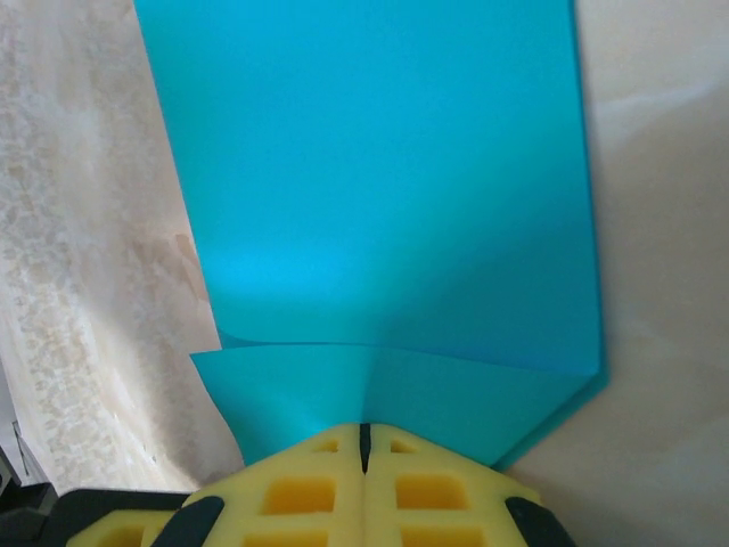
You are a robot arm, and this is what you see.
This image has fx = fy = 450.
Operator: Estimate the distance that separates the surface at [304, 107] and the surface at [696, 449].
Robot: 3.3 inches
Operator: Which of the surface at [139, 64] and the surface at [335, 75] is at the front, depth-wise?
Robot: the surface at [335, 75]
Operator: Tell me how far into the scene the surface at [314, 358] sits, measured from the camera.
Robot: 4.1 inches
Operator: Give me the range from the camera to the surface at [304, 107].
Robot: 3.5 inches
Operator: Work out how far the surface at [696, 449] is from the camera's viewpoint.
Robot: 2.2 inches
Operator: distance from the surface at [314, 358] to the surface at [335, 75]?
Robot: 2.4 inches
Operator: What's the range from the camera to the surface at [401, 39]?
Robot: 2.8 inches
